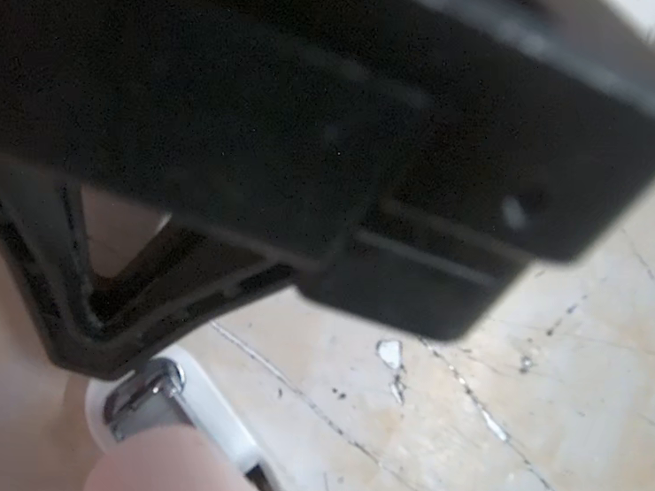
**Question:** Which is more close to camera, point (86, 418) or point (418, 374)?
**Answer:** Point (86, 418)

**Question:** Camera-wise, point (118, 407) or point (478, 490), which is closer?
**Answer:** Point (118, 407)

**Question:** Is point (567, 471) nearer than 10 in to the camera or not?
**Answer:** Yes

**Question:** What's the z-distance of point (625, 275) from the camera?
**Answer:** 6.5 in

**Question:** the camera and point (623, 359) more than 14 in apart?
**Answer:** No

